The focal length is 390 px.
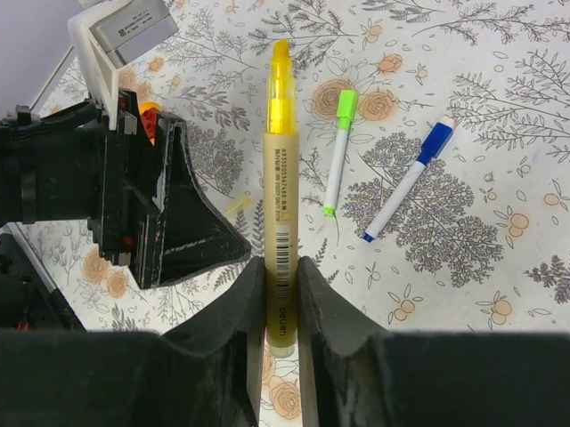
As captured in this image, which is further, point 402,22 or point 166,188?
point 402,22

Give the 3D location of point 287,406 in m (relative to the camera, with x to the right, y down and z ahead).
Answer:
(0.002, 0.151, 0.297)

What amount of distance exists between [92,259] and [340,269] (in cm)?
28.2

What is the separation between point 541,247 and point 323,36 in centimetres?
25.6

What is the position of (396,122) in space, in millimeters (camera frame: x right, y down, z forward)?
(91, -74, 314)

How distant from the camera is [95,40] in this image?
0.189 m

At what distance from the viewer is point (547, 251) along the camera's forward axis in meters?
0.251

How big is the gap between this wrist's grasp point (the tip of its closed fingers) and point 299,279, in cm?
2.2

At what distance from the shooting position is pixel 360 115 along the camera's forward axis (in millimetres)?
329

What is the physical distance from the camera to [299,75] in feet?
1.197

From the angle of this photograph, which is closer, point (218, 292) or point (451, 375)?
point (451, 375)

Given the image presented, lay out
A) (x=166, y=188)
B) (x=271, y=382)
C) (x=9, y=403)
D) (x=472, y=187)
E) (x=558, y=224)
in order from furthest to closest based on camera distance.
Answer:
(x=271, y=382)
(x=472, y=187)
(x=558, y=224)
(x=166, y=188)
(x=9, y=403)

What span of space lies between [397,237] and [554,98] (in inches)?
5.77

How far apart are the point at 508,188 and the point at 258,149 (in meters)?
0.209

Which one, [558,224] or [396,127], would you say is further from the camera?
[396,127]

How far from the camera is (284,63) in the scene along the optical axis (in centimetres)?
10.9

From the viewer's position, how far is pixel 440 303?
0.886ft

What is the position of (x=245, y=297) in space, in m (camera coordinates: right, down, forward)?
(-0.010, 0.022, 0.101)

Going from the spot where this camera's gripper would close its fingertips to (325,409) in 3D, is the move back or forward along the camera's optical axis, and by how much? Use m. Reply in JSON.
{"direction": "back", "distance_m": 0.090}

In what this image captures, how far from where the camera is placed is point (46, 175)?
0.204 metres

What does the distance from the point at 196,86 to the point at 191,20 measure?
9.1 cm

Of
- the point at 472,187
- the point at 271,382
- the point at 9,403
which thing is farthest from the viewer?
the point at 271,382

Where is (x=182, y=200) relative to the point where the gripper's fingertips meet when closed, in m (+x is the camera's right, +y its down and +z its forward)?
(-0.060, -0.028, 0.080)

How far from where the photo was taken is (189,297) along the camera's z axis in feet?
1.173

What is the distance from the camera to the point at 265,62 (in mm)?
385

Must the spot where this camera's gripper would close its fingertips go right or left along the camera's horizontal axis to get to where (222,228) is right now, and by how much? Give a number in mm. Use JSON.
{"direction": "left", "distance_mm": 40}

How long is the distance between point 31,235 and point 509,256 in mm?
517
